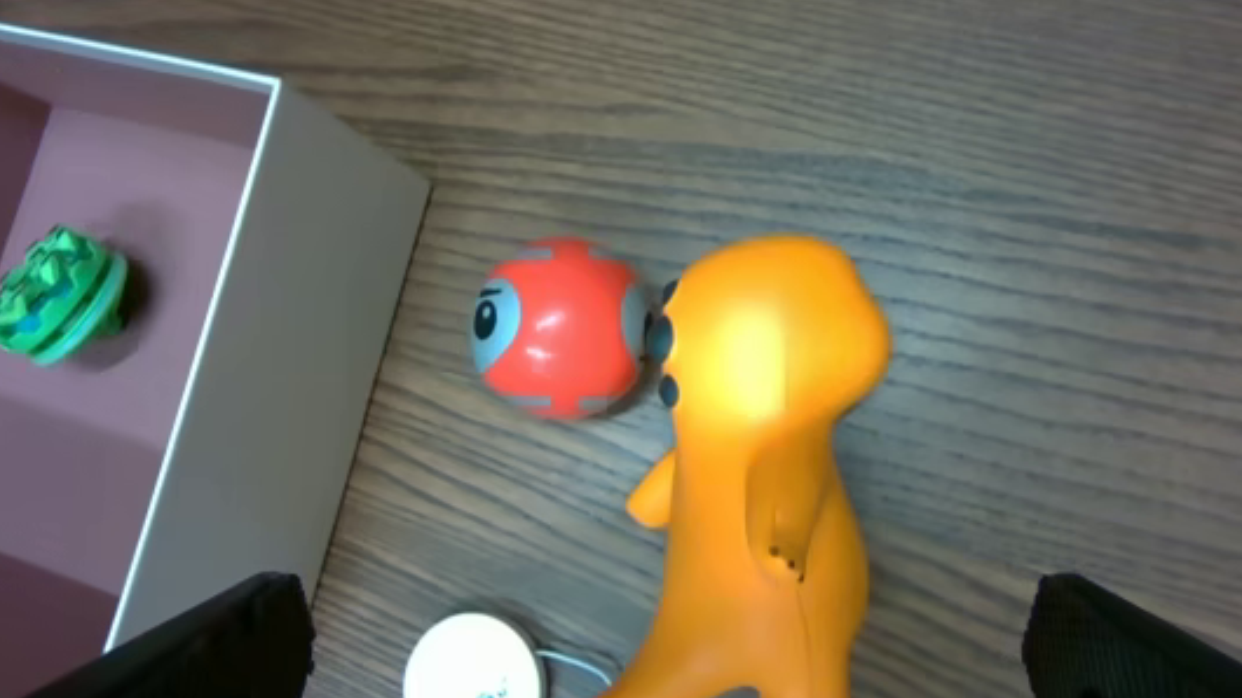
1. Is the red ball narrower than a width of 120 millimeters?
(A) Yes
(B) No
(A)
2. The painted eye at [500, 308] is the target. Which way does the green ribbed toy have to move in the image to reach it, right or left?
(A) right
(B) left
(A)
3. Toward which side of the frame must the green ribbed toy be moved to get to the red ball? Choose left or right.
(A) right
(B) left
(A)
